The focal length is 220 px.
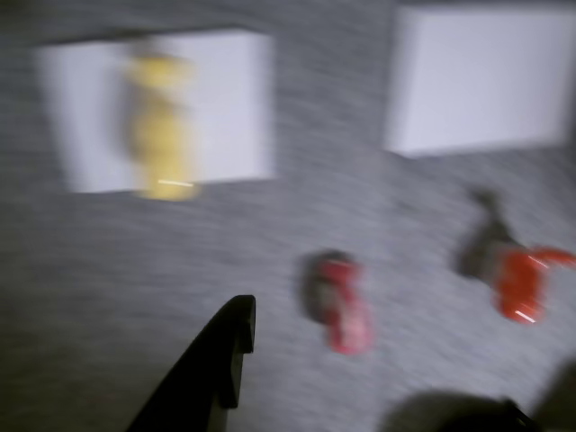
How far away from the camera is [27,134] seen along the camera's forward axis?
0.17 meters

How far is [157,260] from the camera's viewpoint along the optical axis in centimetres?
21.2
